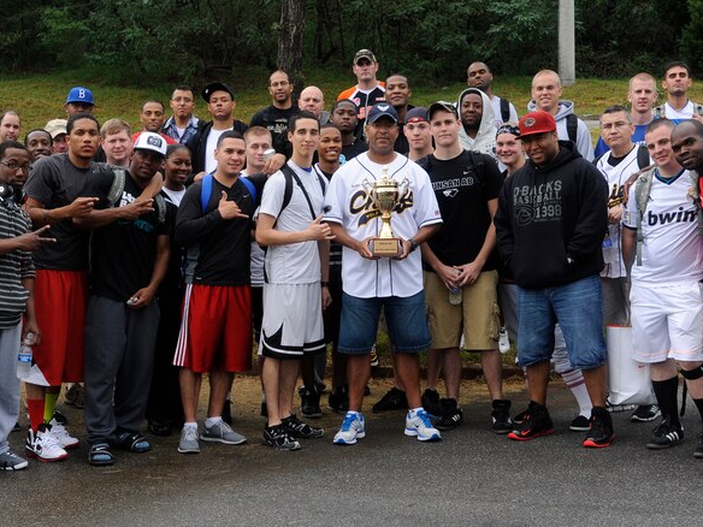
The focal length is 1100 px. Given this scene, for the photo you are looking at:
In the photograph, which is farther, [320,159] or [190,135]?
[190,135]

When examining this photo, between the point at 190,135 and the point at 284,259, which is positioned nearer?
the point at 284,259

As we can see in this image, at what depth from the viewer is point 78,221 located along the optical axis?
765 cm

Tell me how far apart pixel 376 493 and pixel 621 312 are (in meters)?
2.64

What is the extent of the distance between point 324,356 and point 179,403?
4.99 feet

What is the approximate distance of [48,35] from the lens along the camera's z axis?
33.0m

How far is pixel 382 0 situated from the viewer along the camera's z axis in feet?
106

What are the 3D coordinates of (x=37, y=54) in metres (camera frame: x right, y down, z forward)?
(-10.08, -6.72, 35.74)

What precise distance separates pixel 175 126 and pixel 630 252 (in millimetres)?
5046

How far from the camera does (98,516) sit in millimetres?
6355

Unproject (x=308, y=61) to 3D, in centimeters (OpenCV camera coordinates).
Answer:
(-133, -631, 3442)

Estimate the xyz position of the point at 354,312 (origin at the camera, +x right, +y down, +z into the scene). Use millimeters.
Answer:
(23, 358, 8060)

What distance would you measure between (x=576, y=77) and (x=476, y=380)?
25456mm

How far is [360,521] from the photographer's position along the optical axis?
19.9 ft

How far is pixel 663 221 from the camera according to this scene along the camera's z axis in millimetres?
7236

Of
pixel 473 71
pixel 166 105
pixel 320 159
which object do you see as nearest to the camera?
pixel 320 159

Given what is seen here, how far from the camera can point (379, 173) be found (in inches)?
318

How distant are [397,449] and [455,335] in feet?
3.92

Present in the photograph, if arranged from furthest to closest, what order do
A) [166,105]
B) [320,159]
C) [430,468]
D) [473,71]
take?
[166,105], [473,71], [320,159], [430,468]

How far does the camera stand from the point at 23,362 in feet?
25.3

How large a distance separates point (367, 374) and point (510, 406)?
1.25 meters

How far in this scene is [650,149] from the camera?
7212mm
